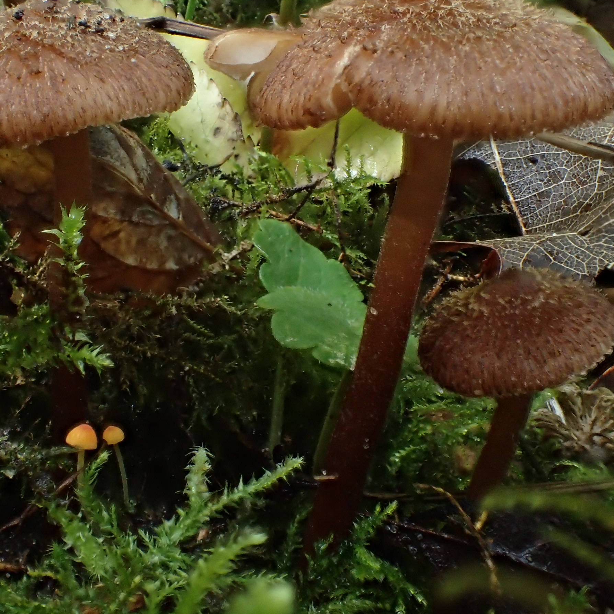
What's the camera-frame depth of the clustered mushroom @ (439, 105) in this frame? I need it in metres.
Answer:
0.081 metres or so.
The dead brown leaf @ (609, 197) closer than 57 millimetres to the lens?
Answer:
No
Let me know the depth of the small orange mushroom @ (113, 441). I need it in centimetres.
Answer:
Roughly 9.9 centimetres.
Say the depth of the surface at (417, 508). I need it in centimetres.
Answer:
Its depth is about 10.3 centimetres.
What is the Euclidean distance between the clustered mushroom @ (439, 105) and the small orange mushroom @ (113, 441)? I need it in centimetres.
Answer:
Around 4.6 centimetres.
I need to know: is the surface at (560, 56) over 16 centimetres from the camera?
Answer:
No
